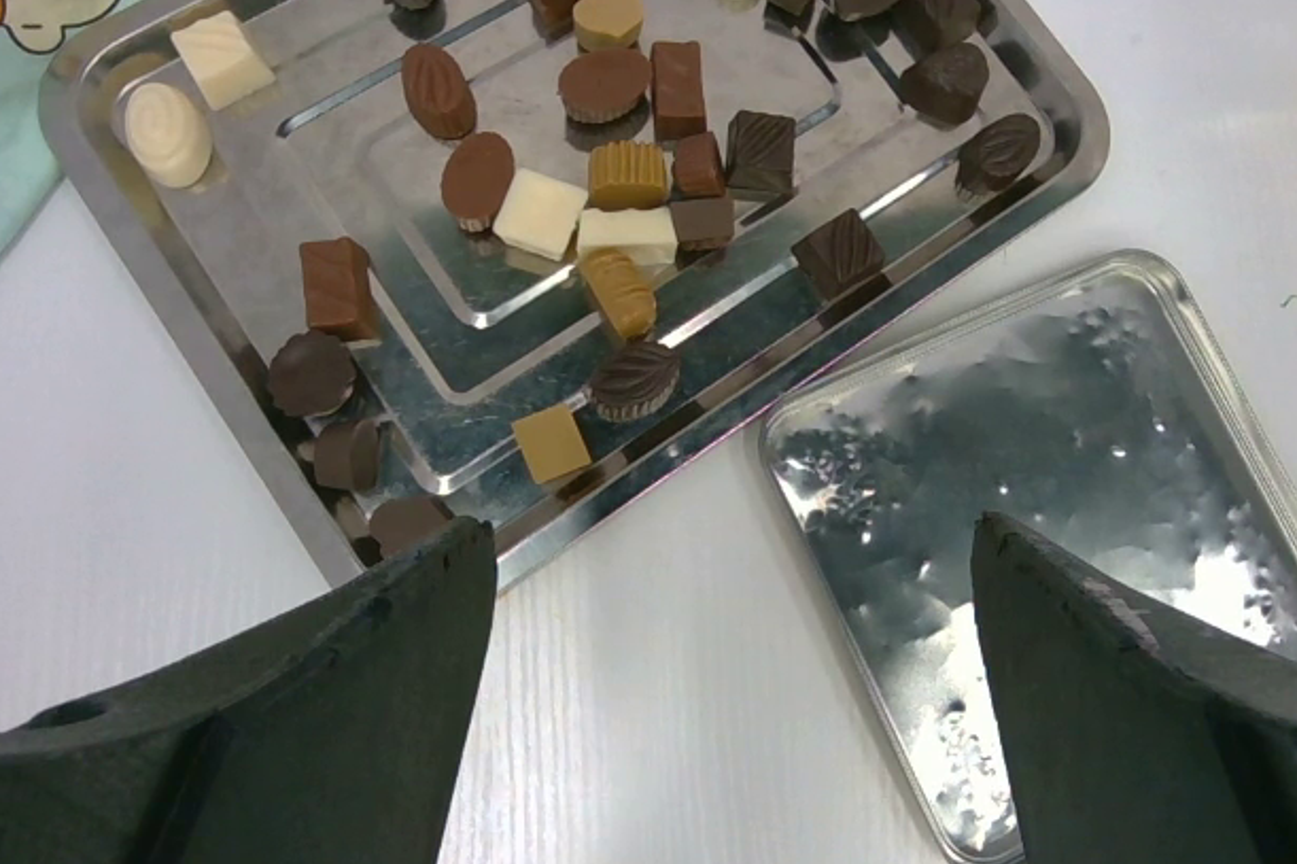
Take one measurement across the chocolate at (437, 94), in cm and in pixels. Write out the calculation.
Real size ≈ 3.8 cm
Endpoints: (416, 45), (457, 138)
Size in pixels = √((457 − 416)² + (138 − 45)²) = 102 px
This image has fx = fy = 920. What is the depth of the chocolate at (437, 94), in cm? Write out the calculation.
Distance = focal length × real size ÷ size in pixels = 920 × 3.8 ÷ 102 = 34.3 cm
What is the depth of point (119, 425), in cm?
31.7
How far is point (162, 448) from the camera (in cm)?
31.7
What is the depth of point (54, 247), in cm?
32.6
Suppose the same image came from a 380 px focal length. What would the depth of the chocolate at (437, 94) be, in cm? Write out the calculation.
Distance = focal length × real size ÷ size in pixels = 380 × 3.8 ÷ 102 = 14.2 cm
